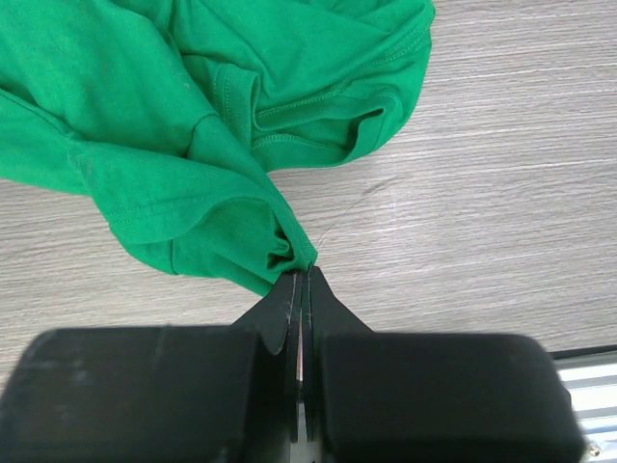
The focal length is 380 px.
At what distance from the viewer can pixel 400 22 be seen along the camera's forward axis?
0.25 meters

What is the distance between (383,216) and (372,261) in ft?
0.12

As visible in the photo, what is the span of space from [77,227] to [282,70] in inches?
7.25

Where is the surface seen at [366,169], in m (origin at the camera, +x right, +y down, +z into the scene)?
(0.041, -0.045, 0.275)

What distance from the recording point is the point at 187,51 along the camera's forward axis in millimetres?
255

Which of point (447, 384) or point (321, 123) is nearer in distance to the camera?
point (447, 384)

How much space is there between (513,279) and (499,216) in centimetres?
5.2

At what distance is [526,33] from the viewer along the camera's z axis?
0.27 meters

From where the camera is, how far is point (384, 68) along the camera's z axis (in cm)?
25.8

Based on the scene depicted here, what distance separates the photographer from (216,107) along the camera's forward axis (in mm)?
256

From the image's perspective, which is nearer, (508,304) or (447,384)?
(447,384)

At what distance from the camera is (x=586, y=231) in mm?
290

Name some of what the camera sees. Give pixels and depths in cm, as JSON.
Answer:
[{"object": "green cloth", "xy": [146, 126], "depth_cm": 24.5}]

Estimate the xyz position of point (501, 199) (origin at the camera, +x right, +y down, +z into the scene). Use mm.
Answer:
(145, -24, 283)

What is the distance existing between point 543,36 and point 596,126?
0.08 meters

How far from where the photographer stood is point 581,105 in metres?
0.28

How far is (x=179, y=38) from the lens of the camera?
0.822 ft

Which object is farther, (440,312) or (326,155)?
(440,312)
